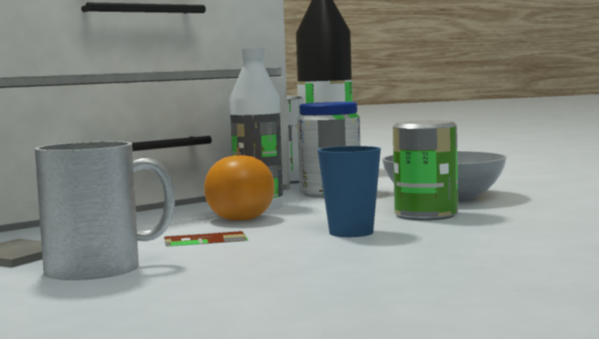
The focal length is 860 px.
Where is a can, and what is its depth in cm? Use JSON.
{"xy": [425, 169], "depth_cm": 96.9}
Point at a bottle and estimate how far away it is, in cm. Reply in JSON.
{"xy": [258, 119], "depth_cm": 107.0}
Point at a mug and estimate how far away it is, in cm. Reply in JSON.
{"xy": [93, 208], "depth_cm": 74.8}
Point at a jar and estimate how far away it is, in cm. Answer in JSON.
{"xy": [322, 133], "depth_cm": 115.7}
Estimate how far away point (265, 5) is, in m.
1.202
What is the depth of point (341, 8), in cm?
374.5
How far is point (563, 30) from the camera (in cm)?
401.7
